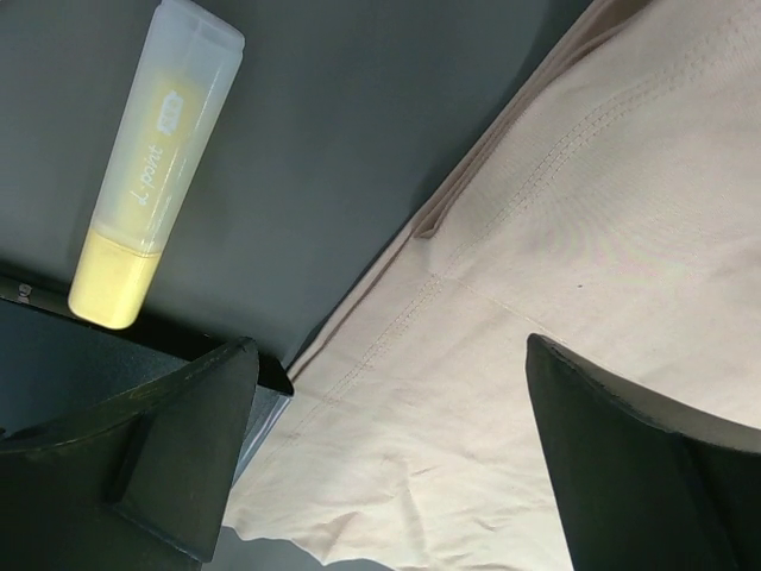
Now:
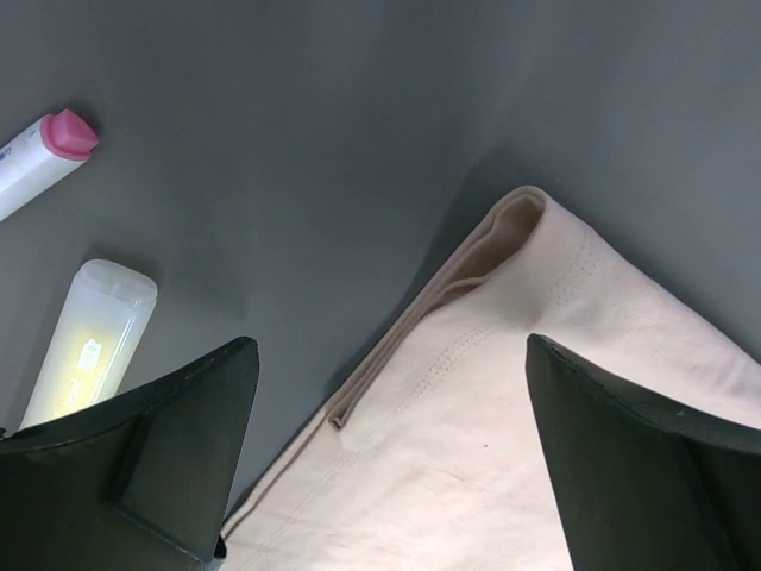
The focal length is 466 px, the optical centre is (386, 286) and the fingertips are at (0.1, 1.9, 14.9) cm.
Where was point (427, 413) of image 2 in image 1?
[522, 233]
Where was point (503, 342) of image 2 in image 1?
[632, 130]
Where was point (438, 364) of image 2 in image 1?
[548, 161]
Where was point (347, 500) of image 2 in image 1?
[422, 345]
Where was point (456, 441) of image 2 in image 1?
[548, 277]
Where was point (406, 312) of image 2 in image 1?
[520, 92]
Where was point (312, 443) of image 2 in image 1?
[393, 267]
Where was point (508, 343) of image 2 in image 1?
[638, 133]
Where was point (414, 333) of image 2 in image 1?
[526, 116]
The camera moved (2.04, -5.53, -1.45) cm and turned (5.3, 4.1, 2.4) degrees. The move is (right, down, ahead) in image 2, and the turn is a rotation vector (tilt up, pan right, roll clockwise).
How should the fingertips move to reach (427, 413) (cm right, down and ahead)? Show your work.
Match in image 1: (522, 233)
Lens distortion: small
Without the rotation = (522, 233) rotated by (-5.3, -4.1, -2.4) degrees = (484, 272)
Disparity in y = 272 - 413 = -141 px
Pixels from centre = 272 - 286 = -14 px
Depth = (focal length * move down - pixels from centre * move ahead) / disparity = (466 * (-5.53) - (-14) * (-1.45)) / (-141) = (-2576.98 - 20.3) / (-141) = -2597.28 / (-141) = 18.4 cm
Right of the camera = (x - centre x) * depth / focal length = (427 - 386) * 18.4 / 466 = 1.6 cm
Down from the camera = (y - centre y) * depth / focal length = (413 - 286) * 18.4 / 466 = 5.0 cm
Offset = (right, down, depth) - fingertips = (1.6, 5.0, 18.4) - (0.1, 1.9, 14.9) = (1.5, 3.1, 3.5) cm
Between the fingers? no
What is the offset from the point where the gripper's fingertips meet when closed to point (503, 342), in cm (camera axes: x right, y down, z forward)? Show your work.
Match in image 1: (632, 130)
Lens distortion: small
Without the rotation = (632, 130) rotated by (-5.3, -4.1, -2.4) degrees = (580, 172)
Disparity in y = 172 - 342 = -170 px
Pixels from centre = 172 - 286 = -114 px
Depth = (focal length * move down - pixels from centre * move ahead) / disparity = (466 * (-5.53) - (-114) * (-1.45)) / (-170) = (-2576.98 - 165.3) / (-170) = -2742.28 / (-170) = 16.1 cm
Right of the camera = (x - centre x) * depth / focal length = (503 - 386) * 16.1 / 466 = 4.0 cm
Down from the camera = (y - centre y) * depth / focal length = (342 - 286) * 16.1 / 466 = 1.9 cm
Offset = (right, down, depth) - fingertips = (4.0, 1.9, 16.1) - (0.1, 1.9, 14.9) = (3.9, 0.0, 1.2) cm
Between the fingers? maybe
